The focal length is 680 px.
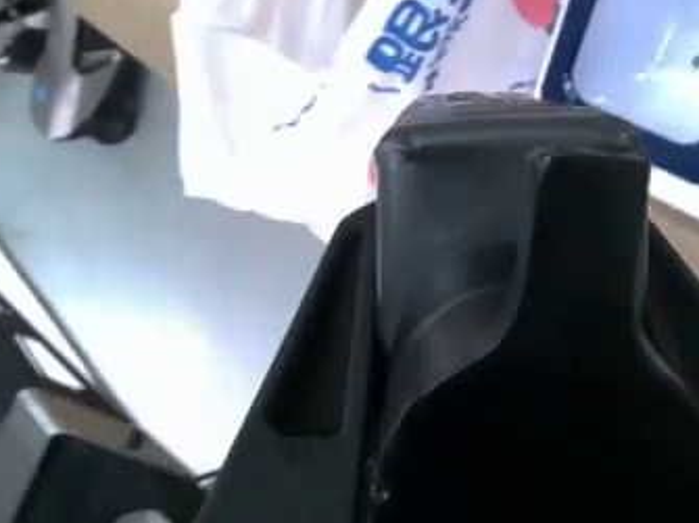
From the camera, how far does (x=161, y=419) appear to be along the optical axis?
6.249 feet

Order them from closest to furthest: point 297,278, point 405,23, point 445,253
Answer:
1. point 445,253
2. point 405,23
3. point 297,278

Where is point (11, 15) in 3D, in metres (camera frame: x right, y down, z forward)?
(-0.820, -0.606, 1.777)

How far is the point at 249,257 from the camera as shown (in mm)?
1626

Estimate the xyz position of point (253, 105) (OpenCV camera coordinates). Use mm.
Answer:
(-53, -90, 400)

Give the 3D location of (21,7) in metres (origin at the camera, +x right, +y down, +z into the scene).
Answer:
(-0.797, -0.628, 1.778)

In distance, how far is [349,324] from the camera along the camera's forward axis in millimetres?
100

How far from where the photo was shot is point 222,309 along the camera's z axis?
1700 mm

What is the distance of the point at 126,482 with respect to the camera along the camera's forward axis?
443 millimetres

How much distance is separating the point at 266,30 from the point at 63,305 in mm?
2075

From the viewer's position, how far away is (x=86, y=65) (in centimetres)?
173.8

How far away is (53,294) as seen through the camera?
2318mm

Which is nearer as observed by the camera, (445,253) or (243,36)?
(445,253)

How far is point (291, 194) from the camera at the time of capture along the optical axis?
0.334 m

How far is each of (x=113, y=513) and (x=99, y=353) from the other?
1.790 meters

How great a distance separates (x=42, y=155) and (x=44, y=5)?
69.6cm

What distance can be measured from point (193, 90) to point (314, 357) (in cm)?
33.8

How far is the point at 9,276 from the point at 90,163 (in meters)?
0.657

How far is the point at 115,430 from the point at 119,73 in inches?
60.60

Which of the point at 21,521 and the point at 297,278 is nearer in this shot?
the point at 21,521

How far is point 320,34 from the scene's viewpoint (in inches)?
15.79

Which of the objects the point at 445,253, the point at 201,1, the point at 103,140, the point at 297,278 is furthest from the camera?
the point at 103,140
